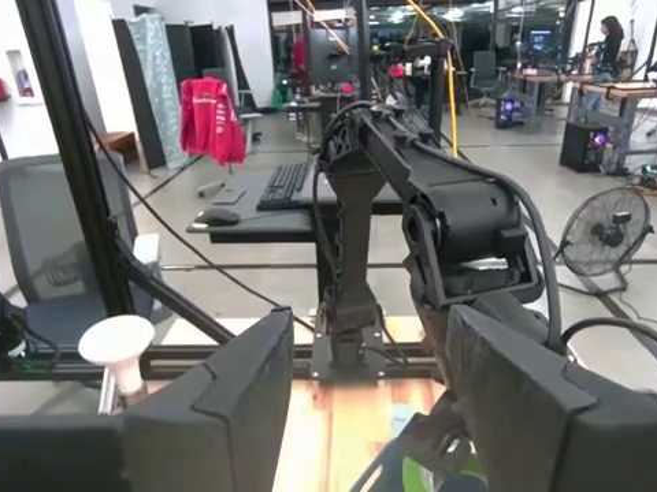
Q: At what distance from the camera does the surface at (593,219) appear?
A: In this image, the depth of the surface at (593,219) is roughly 2.50 meters.
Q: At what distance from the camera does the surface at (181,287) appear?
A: In this image, the depth of the surface at (181,287) is roughly 2.86 meters.
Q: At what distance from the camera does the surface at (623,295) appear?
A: In this image, the depth of the surface at (623,295) is roughly 2.52 meters.
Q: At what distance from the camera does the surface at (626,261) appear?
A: In this image, the depth of the surface at (626,261) is roughly 2.82 meters.
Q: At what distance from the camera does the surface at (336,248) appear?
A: In this image, the depth of the surface at (336,248) is roughly 0.65 meters.
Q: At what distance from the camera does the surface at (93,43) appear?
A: In this image, the depth of the surface at (93,43) is roughly 4.94 meters.
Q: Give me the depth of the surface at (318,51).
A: Seen from the camera, the surface at (318,51) lies at a depth of 3.68 meters.
